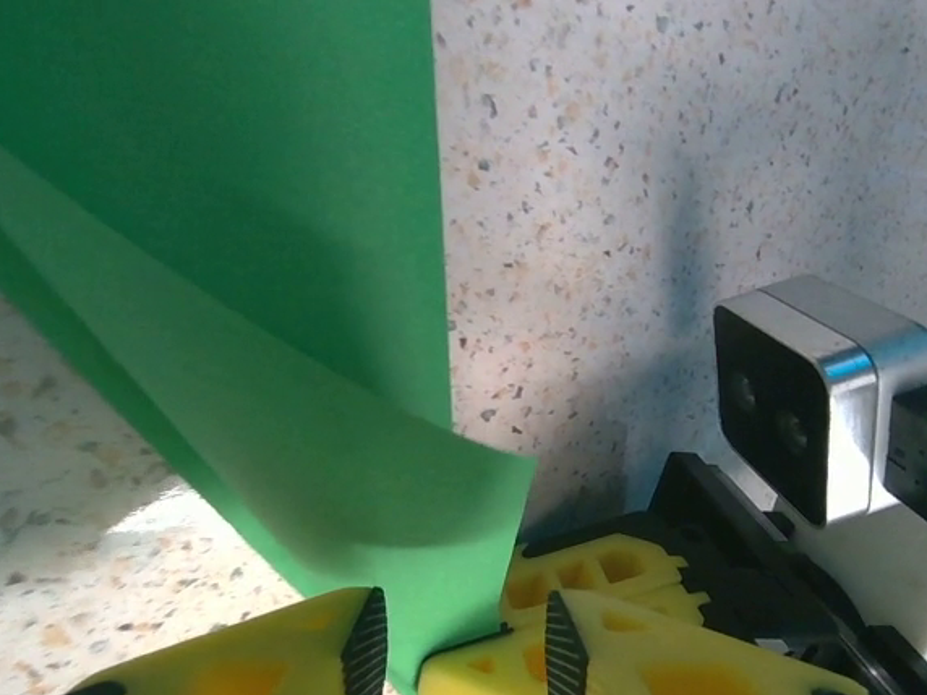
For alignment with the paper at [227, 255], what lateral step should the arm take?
left by 1.5 in
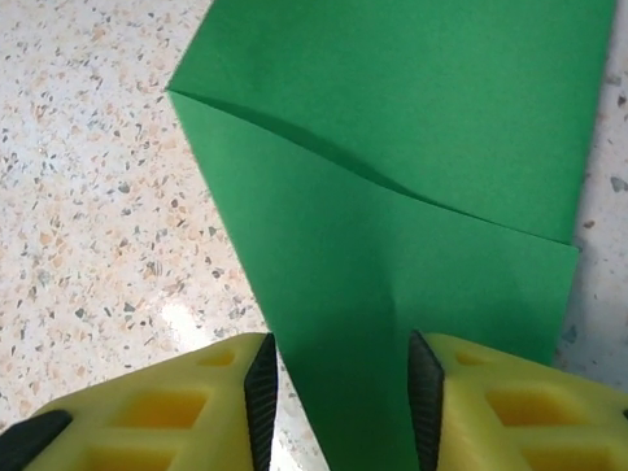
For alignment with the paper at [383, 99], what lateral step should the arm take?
right by 0.4 in
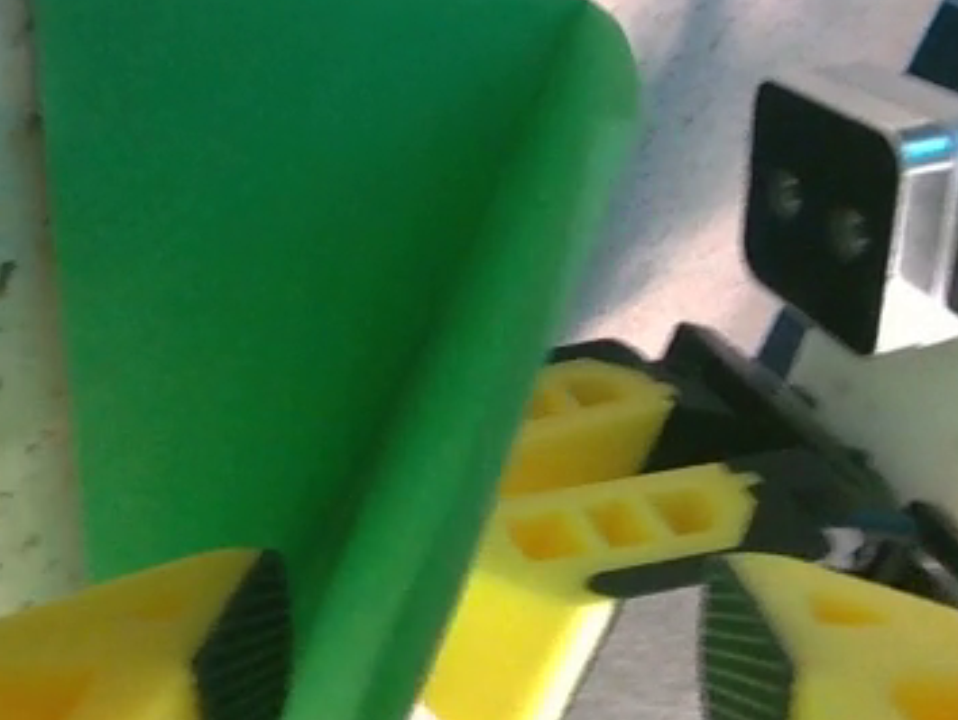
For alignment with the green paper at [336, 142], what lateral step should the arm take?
left by 0.6 in
